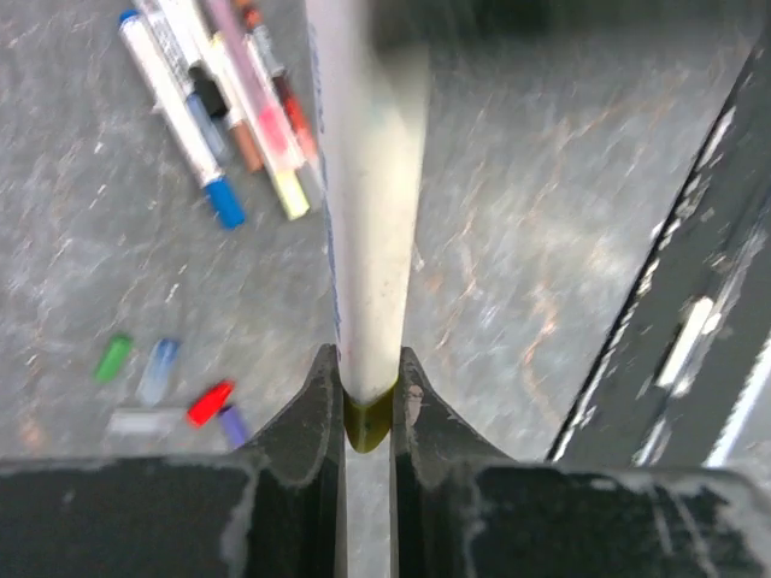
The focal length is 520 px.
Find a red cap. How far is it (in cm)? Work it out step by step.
Position in the image: (211, 400)
Edges: (191, 424), (231, 380)
Apparent size = √((231 - 191)² + (424 - 380)²) = 59 px
True size ≈ 3.8 cm
Distance from the camera = focal length · true size / apparent size = 520 · 3.8 / 59 = 33.5 cm
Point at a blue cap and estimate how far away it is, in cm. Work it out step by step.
Position in the image: (218, 189)
Edges: (213, 180), (236, 225)
Apparent size = √((236 - 213)² + (225 - 180)²) = 51 px
True size ≈ 3.1 cm
Distance from the camera = focal length · true size / apparent size = 520 · 3.1 / 51 = 31.6 cm
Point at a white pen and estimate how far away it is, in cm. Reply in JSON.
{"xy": [137, 36], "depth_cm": 31.5}
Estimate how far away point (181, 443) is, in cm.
35.1
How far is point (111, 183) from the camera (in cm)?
33.2
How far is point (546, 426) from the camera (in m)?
0.382
